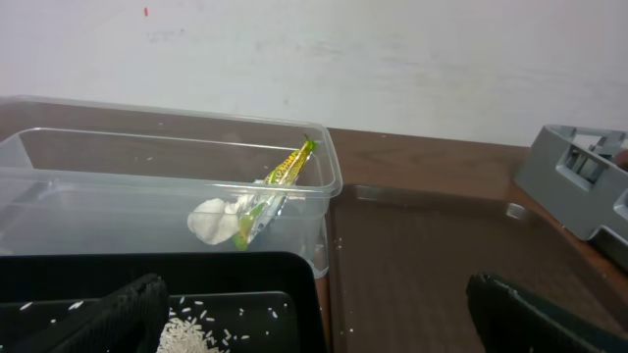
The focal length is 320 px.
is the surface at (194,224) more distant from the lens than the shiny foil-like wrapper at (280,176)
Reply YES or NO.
NO
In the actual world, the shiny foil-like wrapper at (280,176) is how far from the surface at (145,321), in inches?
roughly 9.8 inches
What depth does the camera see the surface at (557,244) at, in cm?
The camera is 39.9 centimetres from the surface at (557,244).
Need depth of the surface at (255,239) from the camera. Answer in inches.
Maybe 11.4 inches.
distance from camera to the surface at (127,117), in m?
I'd say 0.333 metres.
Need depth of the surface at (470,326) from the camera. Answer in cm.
I'd say 28.1 centimetres.
